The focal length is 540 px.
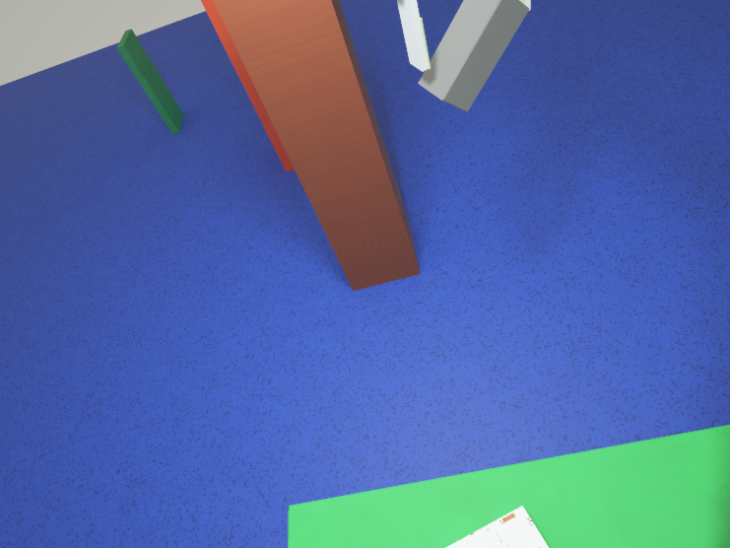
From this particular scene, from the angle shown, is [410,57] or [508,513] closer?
[410,57]

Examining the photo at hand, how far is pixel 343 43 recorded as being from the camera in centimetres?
127.9

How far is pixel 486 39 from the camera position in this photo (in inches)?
15.03

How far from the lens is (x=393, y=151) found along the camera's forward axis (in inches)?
94.30

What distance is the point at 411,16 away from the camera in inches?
13.89

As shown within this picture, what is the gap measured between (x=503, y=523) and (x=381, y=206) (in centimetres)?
122.8

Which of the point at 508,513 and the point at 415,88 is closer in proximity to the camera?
the point at 508,513

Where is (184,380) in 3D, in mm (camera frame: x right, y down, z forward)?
(-629, 372, 1879)

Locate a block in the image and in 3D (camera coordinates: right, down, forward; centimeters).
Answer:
(473, 44), at (7.5, -15.9, 38.0)

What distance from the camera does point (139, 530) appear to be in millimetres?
1558

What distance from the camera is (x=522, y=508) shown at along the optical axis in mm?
509

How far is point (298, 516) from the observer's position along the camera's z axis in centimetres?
57.7

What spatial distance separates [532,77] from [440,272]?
115.9cm

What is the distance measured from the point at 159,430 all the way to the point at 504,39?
172.6 cm

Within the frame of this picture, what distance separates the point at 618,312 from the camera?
62.17 inches

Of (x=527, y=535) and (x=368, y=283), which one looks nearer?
(x=527, y=535)

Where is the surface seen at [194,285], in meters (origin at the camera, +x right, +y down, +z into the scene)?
(-0.692, 0.046, 2.195)

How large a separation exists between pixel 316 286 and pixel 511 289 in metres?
0.694
